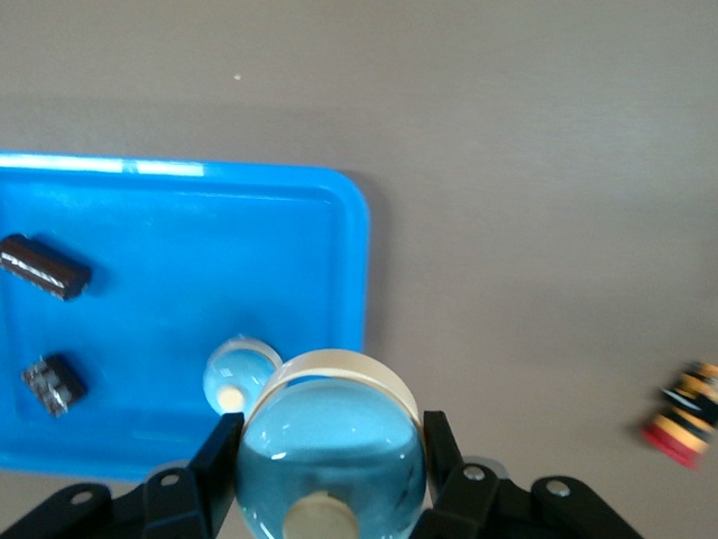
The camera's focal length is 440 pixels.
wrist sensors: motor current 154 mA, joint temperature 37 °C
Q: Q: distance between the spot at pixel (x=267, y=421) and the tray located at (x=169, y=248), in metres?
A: I get 0.261 metres.
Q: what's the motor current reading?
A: 154 mA
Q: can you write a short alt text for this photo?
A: a robot gripper's view over a grey surface with a blue tray and a few small objects.
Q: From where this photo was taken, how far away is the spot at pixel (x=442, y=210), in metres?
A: I'd estimate 0.328 metres.
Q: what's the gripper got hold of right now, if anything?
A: it's holding a clear, rounded object with a cream-coloured rim between its black fingers.
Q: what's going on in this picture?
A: a black gripper holds a see-through rounded item near a blue tray with two small dark pieces and a similar clear item in it, while a striped black, yellow and red object sits off to the right on the grey surface.
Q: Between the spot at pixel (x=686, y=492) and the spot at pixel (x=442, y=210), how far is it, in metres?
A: My estimate is 0.318 metres.
